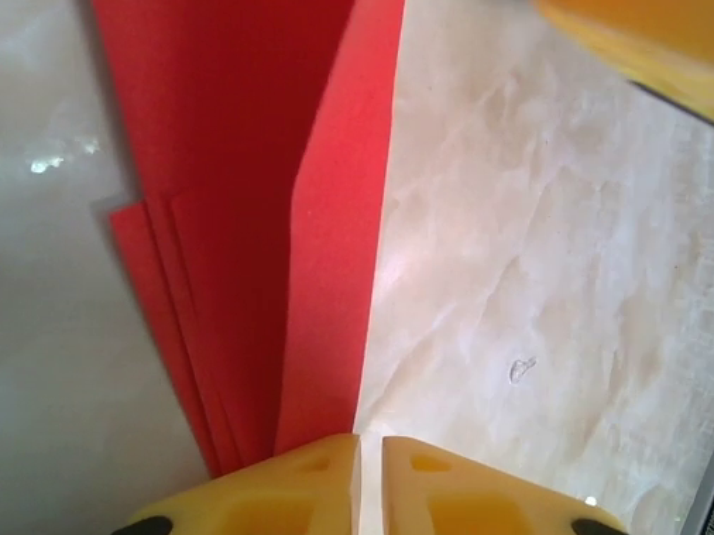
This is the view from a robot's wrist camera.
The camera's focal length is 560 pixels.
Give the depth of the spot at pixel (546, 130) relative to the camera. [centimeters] About 13.9 centimeters
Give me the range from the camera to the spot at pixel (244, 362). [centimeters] About 7.7 centimeters
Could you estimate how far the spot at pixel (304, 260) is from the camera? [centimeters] About 8.0 centimeters
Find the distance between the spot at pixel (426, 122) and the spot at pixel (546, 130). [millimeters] About 50 millimeters
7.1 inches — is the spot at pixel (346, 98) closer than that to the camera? Yes
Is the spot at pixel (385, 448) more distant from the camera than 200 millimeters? No
